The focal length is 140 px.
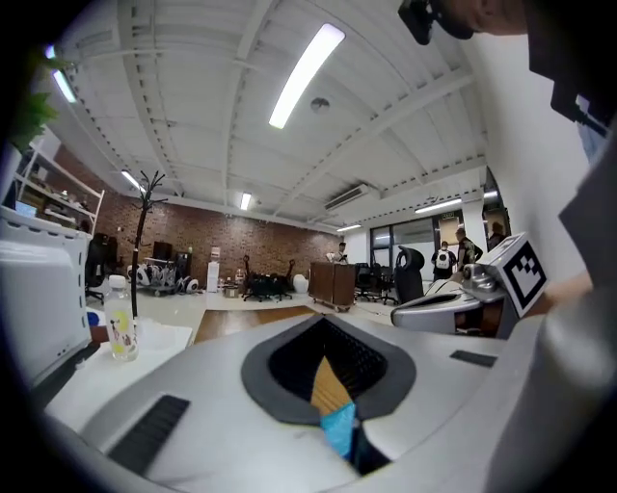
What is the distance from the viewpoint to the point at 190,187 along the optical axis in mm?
3094

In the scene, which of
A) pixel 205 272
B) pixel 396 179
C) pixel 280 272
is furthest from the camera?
pixel 280 272

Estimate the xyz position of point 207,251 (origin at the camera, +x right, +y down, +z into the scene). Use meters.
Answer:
(-3.327, 0.272, 3.663)

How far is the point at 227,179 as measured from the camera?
2.857 meters

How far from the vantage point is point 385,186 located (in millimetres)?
3191

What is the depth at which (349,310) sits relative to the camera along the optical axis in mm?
2992

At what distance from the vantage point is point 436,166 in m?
2.203

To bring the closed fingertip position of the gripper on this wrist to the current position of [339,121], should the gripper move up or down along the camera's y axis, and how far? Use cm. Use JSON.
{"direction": "up", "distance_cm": 170.6}

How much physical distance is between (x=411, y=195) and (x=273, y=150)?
11.559ft

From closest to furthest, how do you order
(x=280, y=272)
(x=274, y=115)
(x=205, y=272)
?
(x=274, y=115)
(x=205, y=272)
(x=280, y=272)

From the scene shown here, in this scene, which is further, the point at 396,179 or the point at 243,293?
the point at 243,293

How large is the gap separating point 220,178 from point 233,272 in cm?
268.8

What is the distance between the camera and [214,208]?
12.820 feet

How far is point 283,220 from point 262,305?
3.156 meters

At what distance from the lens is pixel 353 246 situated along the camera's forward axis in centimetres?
602.6

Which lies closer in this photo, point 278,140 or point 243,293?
point 278,140

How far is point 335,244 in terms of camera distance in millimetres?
6458

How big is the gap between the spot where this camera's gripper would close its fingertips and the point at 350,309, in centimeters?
337.3

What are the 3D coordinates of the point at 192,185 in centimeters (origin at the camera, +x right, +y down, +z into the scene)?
(-343.9, -154.2, 301.1)

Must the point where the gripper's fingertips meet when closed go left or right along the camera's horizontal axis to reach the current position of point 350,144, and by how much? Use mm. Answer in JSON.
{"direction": "right", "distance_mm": 435}

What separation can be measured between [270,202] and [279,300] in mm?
2900

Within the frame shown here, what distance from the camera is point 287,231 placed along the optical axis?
529.2 cm

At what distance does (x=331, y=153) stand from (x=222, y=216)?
3788 mm

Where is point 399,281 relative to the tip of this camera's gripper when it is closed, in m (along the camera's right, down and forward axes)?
(0.408, 0.153, 0.590)

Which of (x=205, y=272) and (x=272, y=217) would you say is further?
(x=272, y=217)

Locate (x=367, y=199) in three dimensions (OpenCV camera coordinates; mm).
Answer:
(1156, -1054, 3405)

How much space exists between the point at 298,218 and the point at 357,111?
4.245m
